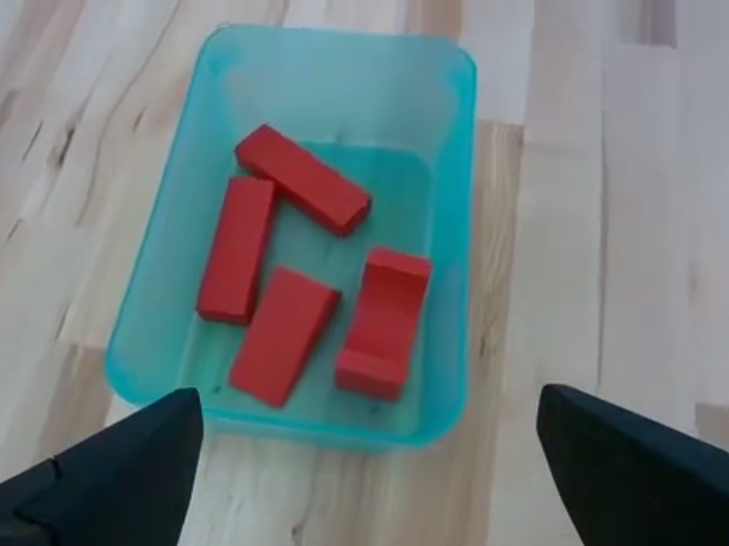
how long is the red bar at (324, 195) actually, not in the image 7.8 centimeters
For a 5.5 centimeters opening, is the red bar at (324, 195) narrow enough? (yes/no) Yes
